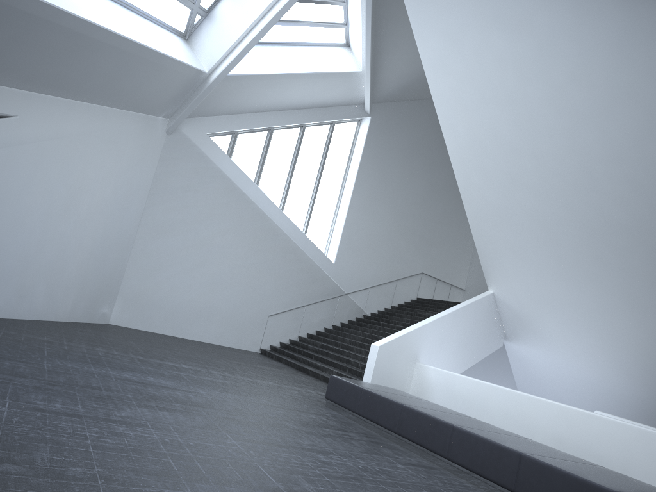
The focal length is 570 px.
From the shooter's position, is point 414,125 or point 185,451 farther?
point 414,125

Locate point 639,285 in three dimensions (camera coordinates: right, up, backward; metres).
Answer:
(6.31, -0.80, -11.50)

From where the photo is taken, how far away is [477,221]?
15897mm

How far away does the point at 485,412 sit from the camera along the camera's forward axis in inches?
470

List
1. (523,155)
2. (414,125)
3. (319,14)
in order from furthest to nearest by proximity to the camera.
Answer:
(414,125), (319,14), (523,155)

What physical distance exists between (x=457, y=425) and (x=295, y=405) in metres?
3.09

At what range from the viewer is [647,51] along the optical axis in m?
8.30

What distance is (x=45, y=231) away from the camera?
11702 millimetres

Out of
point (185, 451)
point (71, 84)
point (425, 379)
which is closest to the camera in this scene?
point (185, 451)

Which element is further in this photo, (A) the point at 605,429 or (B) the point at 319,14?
(B) the point at 319,14

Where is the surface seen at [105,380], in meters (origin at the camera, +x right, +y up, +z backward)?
(-2.91, -1.76, -7.43)

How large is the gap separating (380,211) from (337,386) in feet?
43.6

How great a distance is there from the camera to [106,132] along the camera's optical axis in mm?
13086

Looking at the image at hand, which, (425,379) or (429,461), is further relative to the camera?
(425,379)

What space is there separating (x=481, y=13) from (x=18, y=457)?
34.1 feet

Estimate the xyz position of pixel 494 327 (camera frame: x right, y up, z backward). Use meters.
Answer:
(5.31, -2.58, -18.08)

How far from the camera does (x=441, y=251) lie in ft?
83.4

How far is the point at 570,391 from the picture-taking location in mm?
17096

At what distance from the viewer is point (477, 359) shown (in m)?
17.3

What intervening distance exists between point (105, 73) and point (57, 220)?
10.6 ft

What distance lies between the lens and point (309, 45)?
1783 cm

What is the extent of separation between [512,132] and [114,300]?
436 inches

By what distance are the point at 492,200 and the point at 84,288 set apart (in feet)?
34.0
